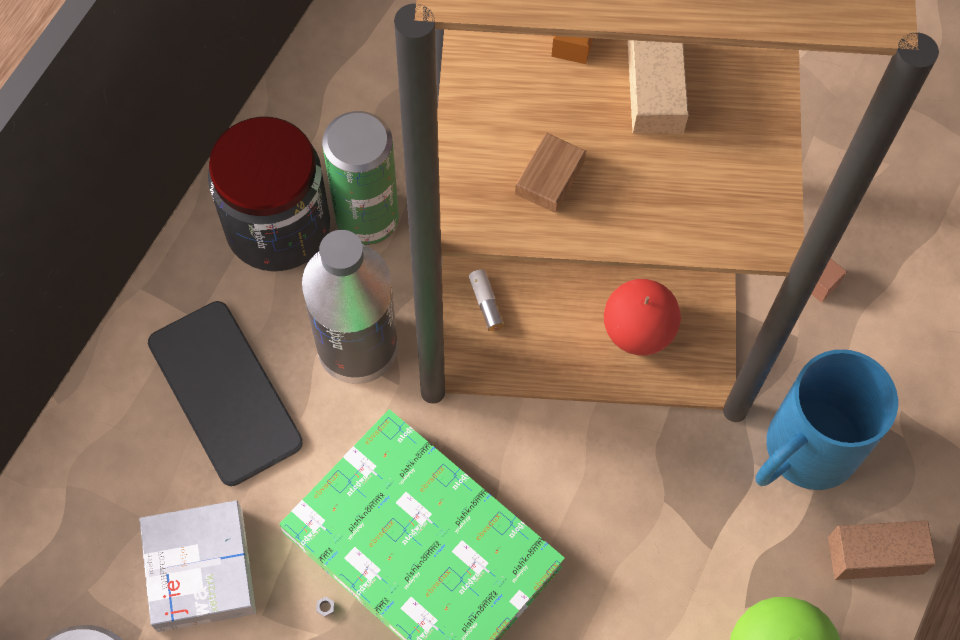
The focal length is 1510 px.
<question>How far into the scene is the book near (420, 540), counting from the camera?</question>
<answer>~1123mm</answer>
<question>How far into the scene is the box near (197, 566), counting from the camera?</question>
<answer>~1115mm</answer>
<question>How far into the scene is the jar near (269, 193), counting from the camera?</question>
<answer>~1141mm</answer>
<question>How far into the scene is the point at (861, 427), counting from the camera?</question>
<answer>~1172mm</answer>
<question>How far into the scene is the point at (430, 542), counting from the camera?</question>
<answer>~1123mm</answer>
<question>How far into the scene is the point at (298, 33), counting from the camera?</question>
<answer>~1329mm</answer>
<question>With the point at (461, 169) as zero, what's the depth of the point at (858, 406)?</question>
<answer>~181mm</answer>
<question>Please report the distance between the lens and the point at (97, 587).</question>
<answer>~1136mm</answer>
